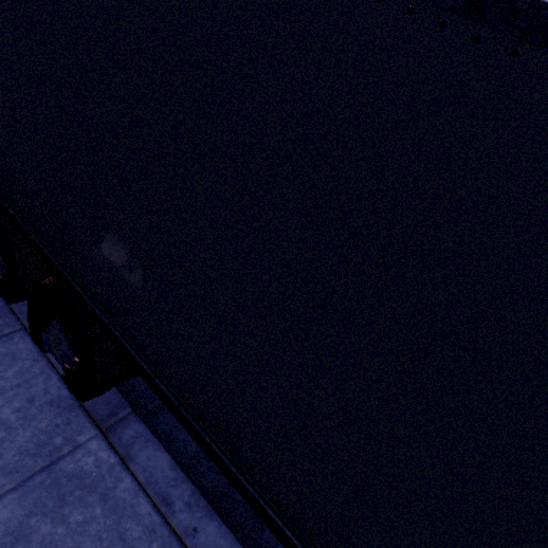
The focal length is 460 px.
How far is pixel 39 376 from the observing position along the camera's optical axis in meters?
3.85

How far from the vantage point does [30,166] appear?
328cm

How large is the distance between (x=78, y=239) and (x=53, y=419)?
1518 millimetres

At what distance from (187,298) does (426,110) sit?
1622 millimetres

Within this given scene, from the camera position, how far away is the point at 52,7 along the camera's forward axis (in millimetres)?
2598

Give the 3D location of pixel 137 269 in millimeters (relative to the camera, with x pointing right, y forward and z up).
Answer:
(-876, 2854, 37)

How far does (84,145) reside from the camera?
2812 mm

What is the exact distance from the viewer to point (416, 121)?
1647mm

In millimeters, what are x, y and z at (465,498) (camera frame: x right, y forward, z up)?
(728, 2024, -857)

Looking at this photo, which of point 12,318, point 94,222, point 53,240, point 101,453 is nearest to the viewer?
point 94,222

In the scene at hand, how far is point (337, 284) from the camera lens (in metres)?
2.05

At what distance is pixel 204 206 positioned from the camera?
235 cm

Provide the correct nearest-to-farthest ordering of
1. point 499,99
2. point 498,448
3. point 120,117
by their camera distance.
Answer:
point 499,99 < point 498,448 < point 120,117

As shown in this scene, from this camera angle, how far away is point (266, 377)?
97.1 inches

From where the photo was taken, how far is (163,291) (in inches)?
109

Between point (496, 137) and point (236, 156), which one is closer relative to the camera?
point (496, 137)

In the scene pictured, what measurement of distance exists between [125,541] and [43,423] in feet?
3.48

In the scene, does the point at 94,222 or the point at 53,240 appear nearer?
the point at 94,222

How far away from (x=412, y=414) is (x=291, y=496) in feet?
3.17

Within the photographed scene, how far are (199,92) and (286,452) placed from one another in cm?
189

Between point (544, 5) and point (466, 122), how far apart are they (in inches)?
14.8

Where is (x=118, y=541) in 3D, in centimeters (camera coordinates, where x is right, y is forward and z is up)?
(-108, 326, -180)
